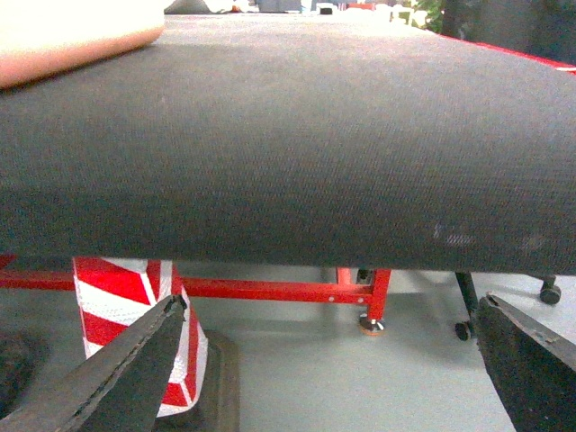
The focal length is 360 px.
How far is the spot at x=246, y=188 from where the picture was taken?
approximately 16.6 centimetres
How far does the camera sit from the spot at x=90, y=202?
approximately 16.9 centimetres
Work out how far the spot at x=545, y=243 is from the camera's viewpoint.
approximately 16.7 centimetres
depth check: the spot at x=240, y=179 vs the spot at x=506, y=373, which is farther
the spot at x=240, y=179
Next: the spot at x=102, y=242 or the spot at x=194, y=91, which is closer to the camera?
the spot at x=102, y=242
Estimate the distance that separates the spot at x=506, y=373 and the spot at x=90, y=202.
approximately 17.5 centimetres
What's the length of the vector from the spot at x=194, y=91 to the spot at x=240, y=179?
approximately 9.2 centimetres
